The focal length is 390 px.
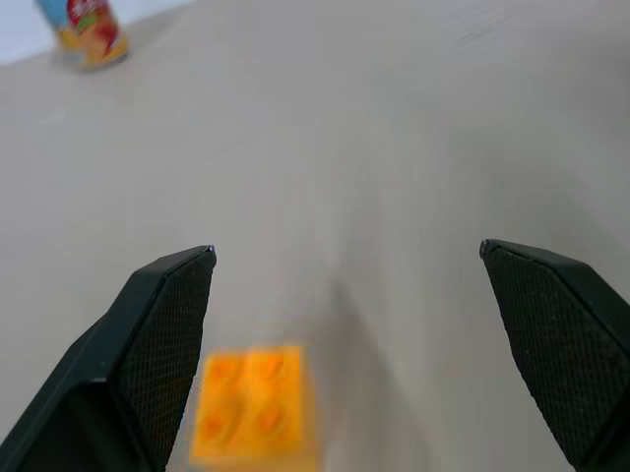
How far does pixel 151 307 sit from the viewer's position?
0.219 ft

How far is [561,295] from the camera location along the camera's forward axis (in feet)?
0.23

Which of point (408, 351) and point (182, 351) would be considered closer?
point (182, 351)

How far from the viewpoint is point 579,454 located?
2.53 inches

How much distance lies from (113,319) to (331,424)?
0.11m

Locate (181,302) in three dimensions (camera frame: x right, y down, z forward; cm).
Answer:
(-2.7, 1.3, 7.8)

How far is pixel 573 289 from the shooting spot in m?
0.07

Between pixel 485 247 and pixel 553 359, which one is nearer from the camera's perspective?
pixel 553 359

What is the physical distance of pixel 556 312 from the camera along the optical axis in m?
0.07

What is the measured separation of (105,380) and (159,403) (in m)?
0.01

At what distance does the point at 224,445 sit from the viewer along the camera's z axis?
0.377ft

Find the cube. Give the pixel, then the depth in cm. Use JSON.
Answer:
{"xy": [255, 403], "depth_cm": 12.1}

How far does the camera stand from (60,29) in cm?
38.1

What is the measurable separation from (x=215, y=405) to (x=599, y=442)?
10.0 cm

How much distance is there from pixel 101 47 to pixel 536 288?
471 mm

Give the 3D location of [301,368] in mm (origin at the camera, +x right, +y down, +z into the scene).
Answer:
(-4, 43, 127)

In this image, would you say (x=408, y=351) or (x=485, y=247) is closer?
(x=485, y=247)

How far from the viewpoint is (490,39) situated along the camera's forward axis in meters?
0.35
